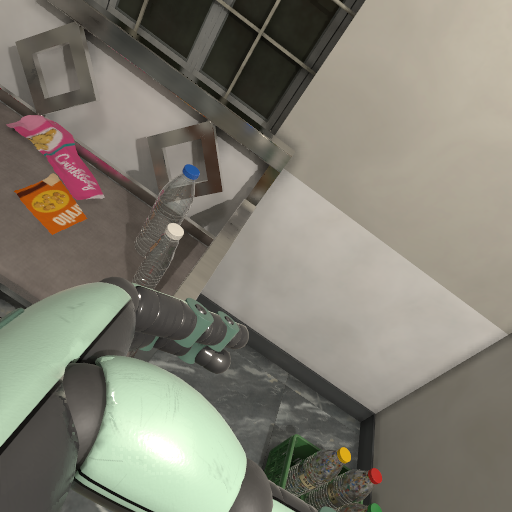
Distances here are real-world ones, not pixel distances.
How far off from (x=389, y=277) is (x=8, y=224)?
1.15 meters

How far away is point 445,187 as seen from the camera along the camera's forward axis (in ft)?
3.91

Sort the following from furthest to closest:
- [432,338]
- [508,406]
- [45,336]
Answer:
1. [432,338]
2. [508,406]
3. [45,336]

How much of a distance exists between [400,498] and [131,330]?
1.56 meters

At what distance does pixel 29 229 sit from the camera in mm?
1045

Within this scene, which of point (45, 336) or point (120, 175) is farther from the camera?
point (120, 175)

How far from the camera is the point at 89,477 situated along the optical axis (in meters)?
0.07

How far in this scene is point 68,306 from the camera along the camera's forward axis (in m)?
0.09

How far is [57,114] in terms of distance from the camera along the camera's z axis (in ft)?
4.69

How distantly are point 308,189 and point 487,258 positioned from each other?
59.6 cm

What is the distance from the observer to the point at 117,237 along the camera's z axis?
3.888 ft

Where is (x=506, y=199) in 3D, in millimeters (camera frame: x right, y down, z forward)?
(714, -161, 1161)

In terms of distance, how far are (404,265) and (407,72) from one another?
0.60 m

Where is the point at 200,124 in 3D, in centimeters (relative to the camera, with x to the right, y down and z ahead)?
(-17.0, -40.2, 124.5)

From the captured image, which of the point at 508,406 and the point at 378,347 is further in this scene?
the point at 378,347

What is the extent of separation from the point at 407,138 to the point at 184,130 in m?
0.66

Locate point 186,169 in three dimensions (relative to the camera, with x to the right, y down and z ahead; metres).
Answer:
(-0.174, -0.217, 1.021)

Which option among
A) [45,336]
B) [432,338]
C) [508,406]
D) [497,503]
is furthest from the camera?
[432,338]

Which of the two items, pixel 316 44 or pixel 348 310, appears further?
pixel 348 310

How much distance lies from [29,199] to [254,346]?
103.7cm

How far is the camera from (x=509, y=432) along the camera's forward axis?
115.5 cm

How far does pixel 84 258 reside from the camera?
3.530ft

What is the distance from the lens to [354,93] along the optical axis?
1128 millimetres
